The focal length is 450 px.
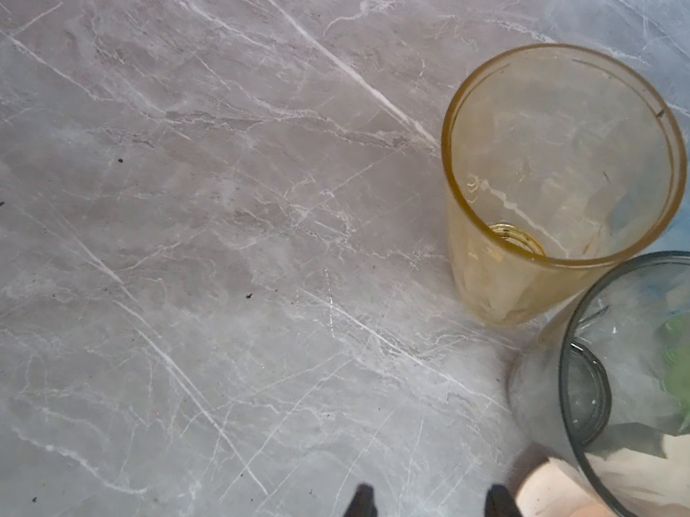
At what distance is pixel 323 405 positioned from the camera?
27.1 centimetres

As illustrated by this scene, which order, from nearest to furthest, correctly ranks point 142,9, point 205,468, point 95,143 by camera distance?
point 205,468, point 95,143, point 142,9

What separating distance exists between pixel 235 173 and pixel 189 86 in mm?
73

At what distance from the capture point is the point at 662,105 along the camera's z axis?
0.454 feet

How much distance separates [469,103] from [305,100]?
18.9 cm

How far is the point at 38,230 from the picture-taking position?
1.073 ft

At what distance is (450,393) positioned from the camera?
0.853 ft

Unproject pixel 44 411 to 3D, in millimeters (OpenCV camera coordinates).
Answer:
(-166, 82, 295)

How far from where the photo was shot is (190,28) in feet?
1.163

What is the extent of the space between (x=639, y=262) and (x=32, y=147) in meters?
0.373

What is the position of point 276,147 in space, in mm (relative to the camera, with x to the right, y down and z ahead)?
(-43, -71, 319)

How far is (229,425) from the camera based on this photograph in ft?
0.907

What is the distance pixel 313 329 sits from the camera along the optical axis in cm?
28.3

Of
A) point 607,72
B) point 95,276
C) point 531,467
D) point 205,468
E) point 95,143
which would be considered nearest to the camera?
point 607,72

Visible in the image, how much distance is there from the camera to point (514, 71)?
158mm

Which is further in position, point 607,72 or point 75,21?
point 75,21

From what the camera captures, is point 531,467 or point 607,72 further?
point 531,467

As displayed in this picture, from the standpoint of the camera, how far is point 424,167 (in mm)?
300

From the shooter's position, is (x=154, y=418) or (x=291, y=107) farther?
(x=291, y=107)

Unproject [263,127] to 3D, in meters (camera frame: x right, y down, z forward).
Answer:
(-0.053, -0.084, 0.325)

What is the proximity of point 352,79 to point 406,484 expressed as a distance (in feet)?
0.826

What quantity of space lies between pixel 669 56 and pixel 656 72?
0.018 m

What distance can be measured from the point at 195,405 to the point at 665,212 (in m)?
0.260
